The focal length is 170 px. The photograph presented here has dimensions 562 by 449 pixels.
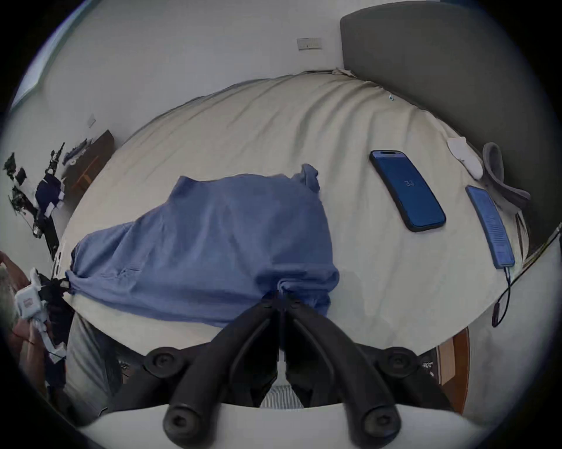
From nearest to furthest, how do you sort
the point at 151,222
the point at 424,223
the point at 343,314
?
the point at 343,314, the point at 424,223, the point at 151,222

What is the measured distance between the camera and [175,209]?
0.186 meters

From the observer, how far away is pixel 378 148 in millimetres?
244

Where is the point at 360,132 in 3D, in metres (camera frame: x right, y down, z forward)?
(0.162, -0.188, 0.279)

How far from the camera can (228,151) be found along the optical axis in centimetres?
31.0

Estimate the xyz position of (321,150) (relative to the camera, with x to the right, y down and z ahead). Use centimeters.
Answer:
(6.9, -12.7, 26.0)

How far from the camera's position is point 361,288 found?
140mm

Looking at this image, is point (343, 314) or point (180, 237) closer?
point (343, 314)

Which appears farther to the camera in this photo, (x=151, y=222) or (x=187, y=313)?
(x=151, y=222)

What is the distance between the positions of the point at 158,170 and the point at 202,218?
1.033 feet

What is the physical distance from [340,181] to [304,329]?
0.196 metres

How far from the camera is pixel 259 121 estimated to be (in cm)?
37.3

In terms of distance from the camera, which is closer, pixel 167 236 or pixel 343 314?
pixel 343 314

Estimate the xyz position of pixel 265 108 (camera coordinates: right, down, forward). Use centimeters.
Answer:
(-4.7, -36.2, 43.4)

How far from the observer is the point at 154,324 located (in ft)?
0.481

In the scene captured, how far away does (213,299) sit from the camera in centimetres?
13.4

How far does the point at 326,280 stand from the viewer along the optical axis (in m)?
0.120

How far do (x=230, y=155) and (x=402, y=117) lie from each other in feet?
1.496

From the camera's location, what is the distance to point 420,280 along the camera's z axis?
128mm

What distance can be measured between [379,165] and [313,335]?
24.4 centimetres

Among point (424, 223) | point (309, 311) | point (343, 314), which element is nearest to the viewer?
point (309, 311)

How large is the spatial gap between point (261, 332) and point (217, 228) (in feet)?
0.385

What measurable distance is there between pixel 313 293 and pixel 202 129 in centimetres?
53.8
